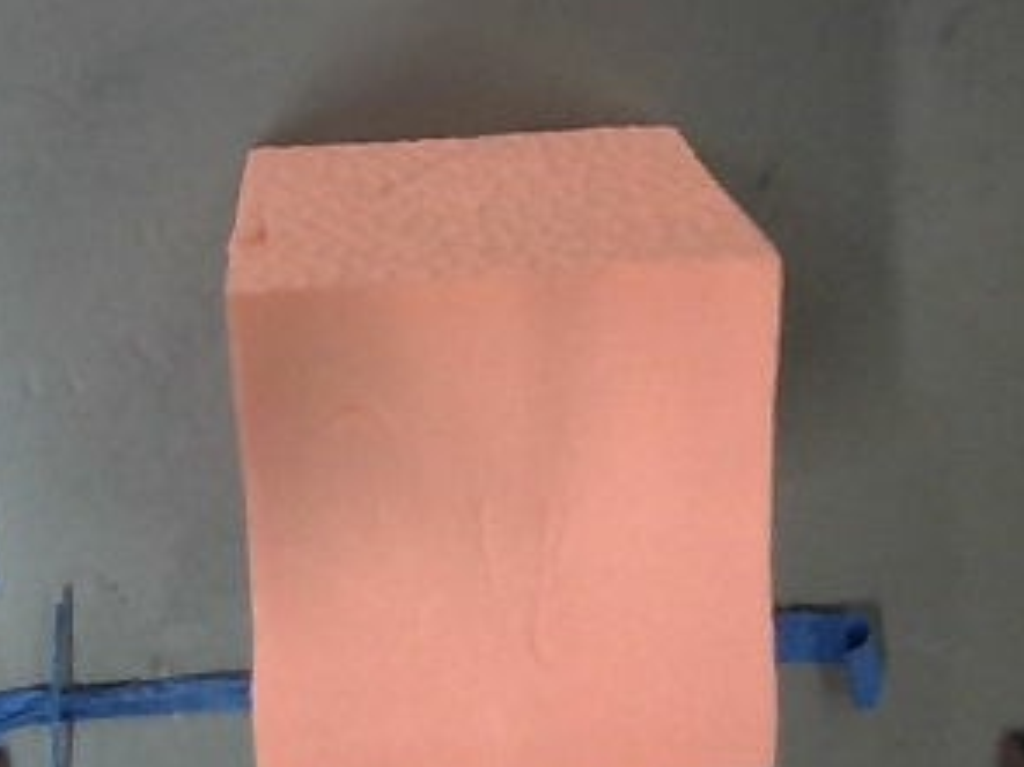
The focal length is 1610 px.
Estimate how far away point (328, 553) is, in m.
0.175
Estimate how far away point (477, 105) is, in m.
0.223
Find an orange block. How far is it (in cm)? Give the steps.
Position in the image: (501, 345)
Edges: (249, 480), (768, 449)
Apparent span = sqrt((768 - 249)^2 + (480 - 449)^2) = 520 px
Real span: about 5.6 cm
Depth = focal length * real span / apparent span = 1610 * 5.6 / 520 = 17.3 cm
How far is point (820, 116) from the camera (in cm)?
22.4
